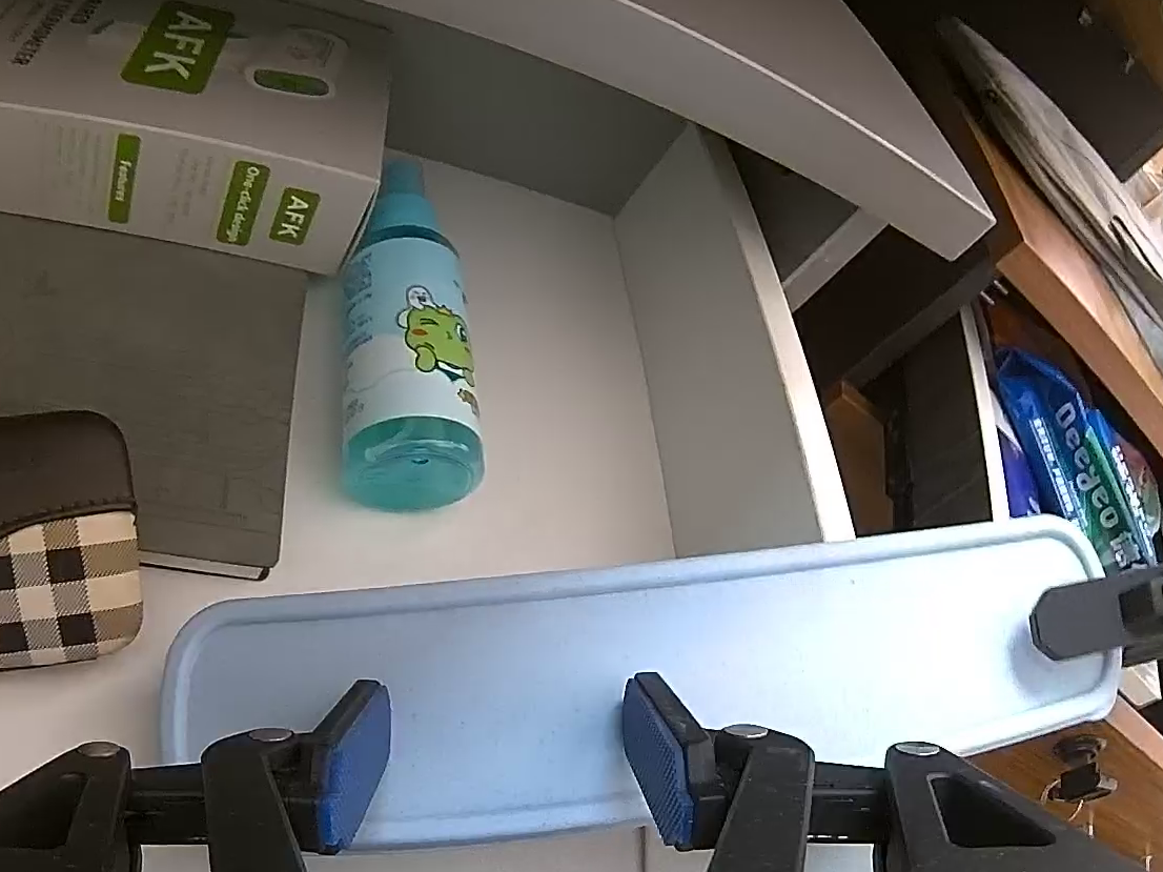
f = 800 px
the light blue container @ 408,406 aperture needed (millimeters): 38
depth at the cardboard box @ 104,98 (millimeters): 191
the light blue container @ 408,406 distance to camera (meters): 0.22
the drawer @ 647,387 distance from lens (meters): 0.32
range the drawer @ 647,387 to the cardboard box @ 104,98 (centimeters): 23
